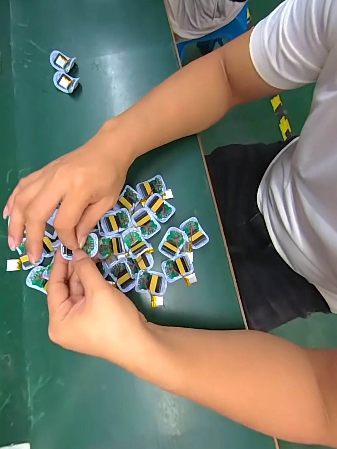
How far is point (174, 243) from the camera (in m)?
0.360
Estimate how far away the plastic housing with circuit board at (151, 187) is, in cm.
39.0
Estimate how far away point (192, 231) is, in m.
0.365
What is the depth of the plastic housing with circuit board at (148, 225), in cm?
37.5
